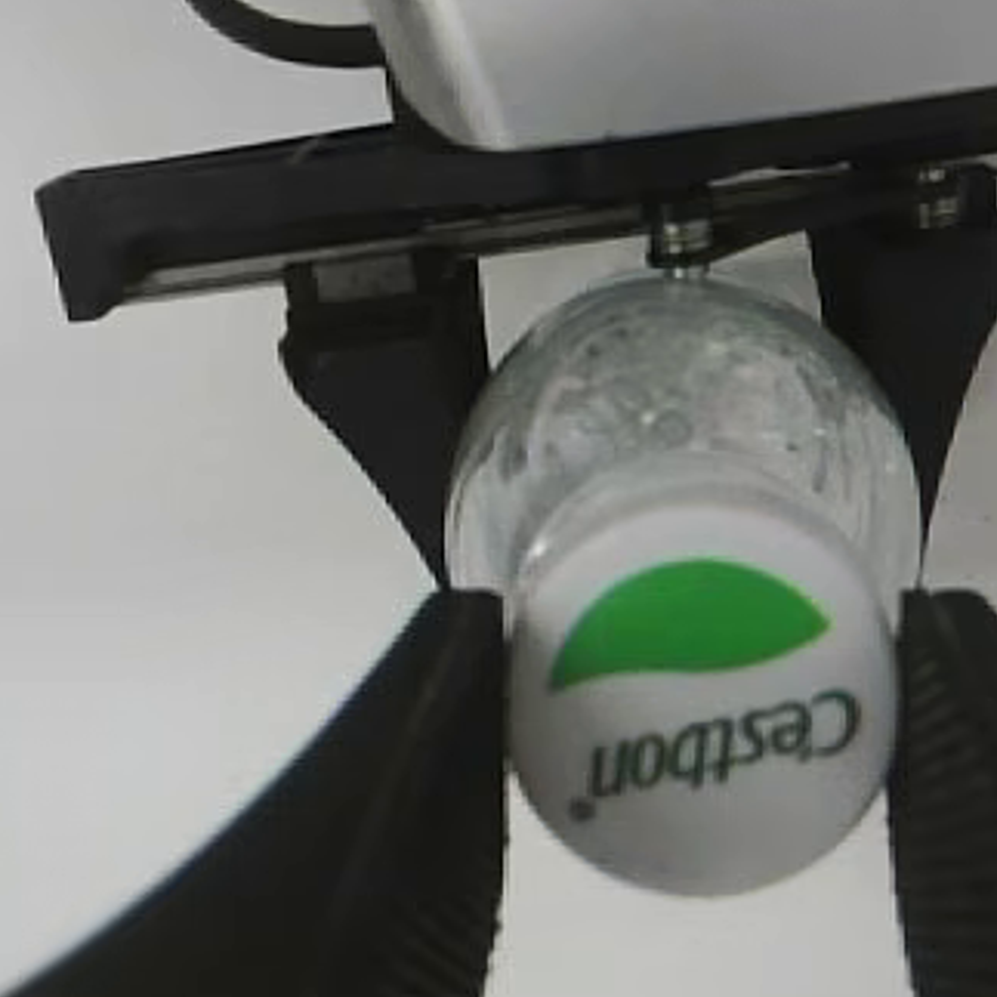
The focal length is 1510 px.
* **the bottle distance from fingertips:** 2.0 centimeters.
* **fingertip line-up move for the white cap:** Left by 0.0 centimeters, then up by 0.8 centimeters.
